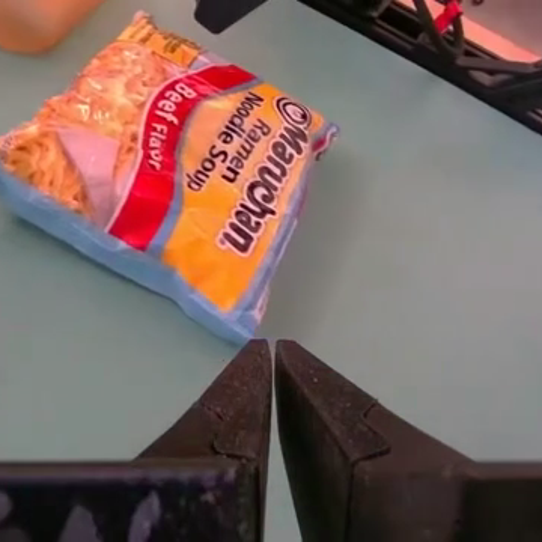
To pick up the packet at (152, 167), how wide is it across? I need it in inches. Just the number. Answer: 4.3
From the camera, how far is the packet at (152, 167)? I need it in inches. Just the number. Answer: 7.0
